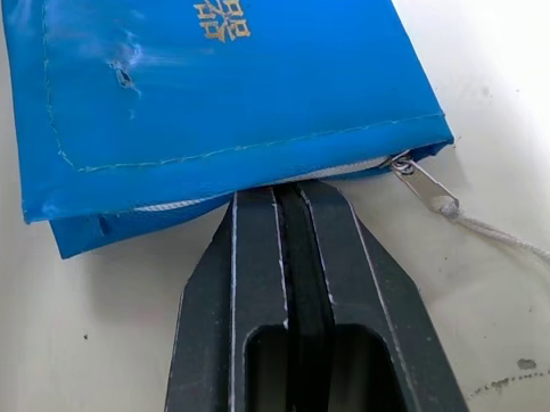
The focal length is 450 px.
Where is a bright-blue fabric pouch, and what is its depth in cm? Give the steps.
Location: (210, 47)
Edge pixels: (12, 75), (405, 32)
Apparent size = √((405 − 12)² + (75 − 32)²) = 395 px
Actual size ≈ 8.9 cm
Distance = focal length × actual size ÷ apparent size = 450 × 8.9 ÷ 395 = 10.1 cm
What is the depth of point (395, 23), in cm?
10.8
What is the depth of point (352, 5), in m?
0.11
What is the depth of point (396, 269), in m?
0.06
